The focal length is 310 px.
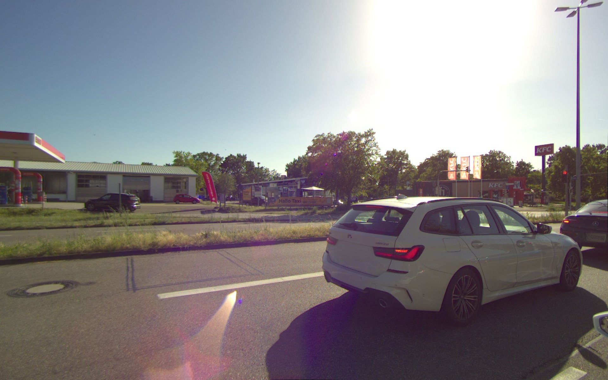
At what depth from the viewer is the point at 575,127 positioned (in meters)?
21.8

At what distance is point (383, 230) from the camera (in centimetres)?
355

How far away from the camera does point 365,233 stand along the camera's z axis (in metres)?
3.58

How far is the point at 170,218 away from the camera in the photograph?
19.8 metres

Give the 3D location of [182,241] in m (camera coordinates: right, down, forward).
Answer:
(-3.26, 1.26, 8.25)

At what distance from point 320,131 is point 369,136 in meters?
5.67

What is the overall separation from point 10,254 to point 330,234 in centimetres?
688

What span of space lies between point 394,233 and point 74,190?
183ft

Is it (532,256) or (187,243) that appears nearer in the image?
(532,256)

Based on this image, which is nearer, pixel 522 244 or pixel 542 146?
pixel 522 244

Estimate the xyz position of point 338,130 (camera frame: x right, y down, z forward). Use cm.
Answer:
(337, -620, 3278)

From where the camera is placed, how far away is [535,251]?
14.7 feet

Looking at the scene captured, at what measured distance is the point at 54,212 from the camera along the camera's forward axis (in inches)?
930

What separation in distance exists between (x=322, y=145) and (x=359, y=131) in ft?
14.3

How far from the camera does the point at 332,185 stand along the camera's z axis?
31.0 m

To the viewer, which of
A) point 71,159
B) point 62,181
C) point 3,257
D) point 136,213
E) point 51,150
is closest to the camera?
point 3,257

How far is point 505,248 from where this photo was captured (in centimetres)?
411

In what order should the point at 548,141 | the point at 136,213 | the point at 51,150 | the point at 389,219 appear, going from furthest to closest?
the point at 548,141
the point at 51,150
the point at 136,213
the point at 389,219

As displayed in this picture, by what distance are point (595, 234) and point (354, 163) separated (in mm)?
25374

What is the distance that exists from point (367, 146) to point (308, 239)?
2540 centimetres

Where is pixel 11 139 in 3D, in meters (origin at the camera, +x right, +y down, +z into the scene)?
(-24.03, -4.12, 25.43)

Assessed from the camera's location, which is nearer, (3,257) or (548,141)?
(3,257)

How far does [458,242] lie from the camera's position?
3.68 metres
